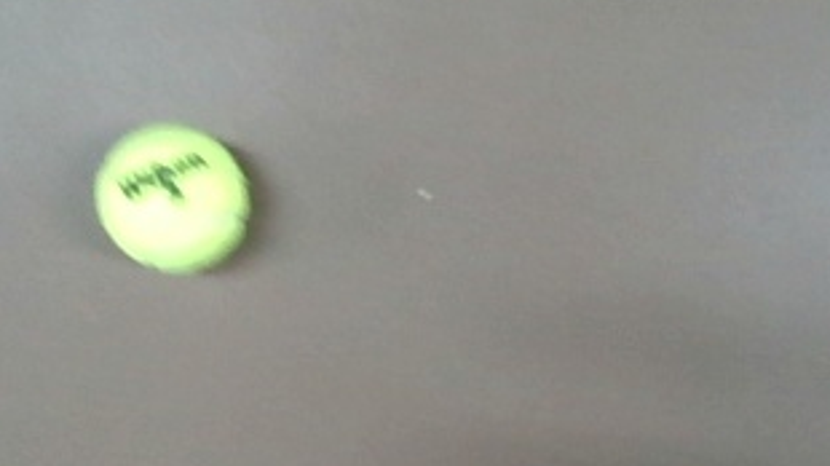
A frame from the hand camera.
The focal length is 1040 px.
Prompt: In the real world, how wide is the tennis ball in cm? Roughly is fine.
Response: about 7 centimeters

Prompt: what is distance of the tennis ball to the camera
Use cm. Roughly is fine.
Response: about 47 centimeters

